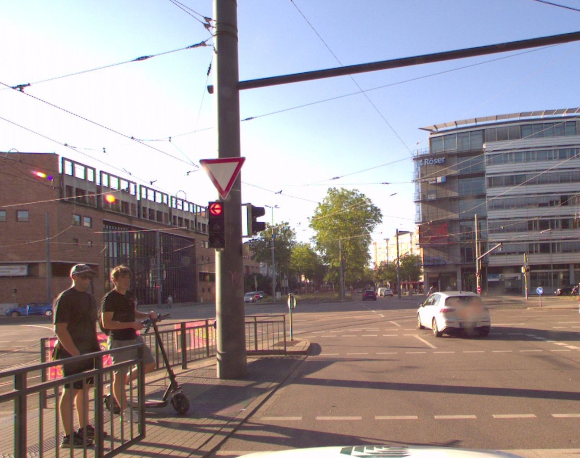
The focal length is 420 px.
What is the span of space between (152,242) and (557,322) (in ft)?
219

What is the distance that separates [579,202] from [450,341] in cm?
5507

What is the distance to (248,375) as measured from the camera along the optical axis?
759cm

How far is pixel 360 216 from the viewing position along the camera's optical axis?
6924cm

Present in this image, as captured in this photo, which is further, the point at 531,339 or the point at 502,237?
the point at 502,237

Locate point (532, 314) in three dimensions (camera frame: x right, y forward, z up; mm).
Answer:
(12561, 19461, -4229)

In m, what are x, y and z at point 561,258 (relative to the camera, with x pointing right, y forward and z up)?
(37.58, 52.09, -3.60)

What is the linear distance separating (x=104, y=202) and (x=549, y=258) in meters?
66.4

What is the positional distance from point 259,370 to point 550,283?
58721 mm

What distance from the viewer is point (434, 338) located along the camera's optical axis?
11.9 m

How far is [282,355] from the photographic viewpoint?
9.92 meters

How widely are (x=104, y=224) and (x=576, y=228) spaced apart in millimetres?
68871

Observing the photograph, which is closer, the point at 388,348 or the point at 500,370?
the point at 500,370

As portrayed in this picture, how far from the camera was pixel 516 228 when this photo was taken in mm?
54788

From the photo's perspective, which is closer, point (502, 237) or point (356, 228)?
point (502, 237)

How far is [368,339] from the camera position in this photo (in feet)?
40.3

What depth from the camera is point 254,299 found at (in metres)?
68.6

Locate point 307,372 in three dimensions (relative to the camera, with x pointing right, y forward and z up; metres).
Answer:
(0.35, 7.61, -2.65)

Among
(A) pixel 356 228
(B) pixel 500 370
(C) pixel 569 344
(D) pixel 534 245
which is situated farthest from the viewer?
(A) pixel 356 228

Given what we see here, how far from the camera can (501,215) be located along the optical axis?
55767mm

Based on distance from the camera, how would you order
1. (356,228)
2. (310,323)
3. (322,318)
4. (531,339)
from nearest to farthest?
(531,339), (310,323), (322,318), (356,228)

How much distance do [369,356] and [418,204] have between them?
5643 cm

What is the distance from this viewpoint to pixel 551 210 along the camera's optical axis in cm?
5347
